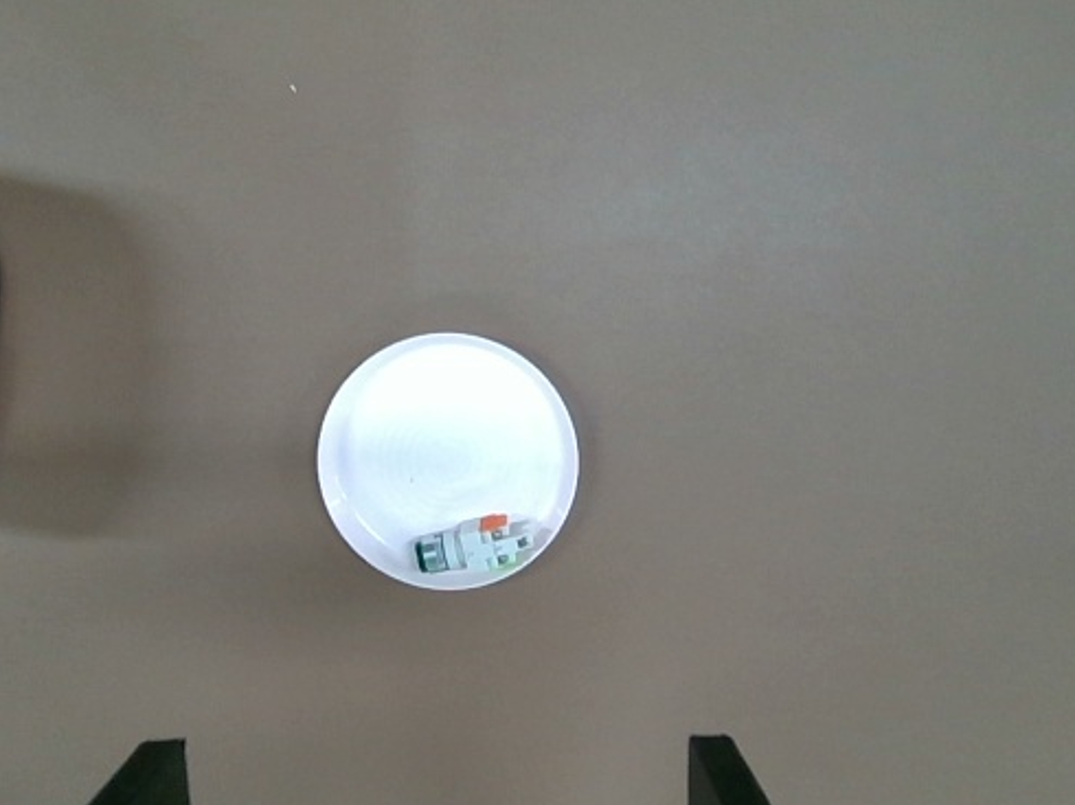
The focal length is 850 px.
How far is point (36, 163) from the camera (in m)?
0.59
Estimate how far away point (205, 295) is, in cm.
60.5
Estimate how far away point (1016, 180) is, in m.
0.58
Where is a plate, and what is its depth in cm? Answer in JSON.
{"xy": [448, 433], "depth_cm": 61.1}
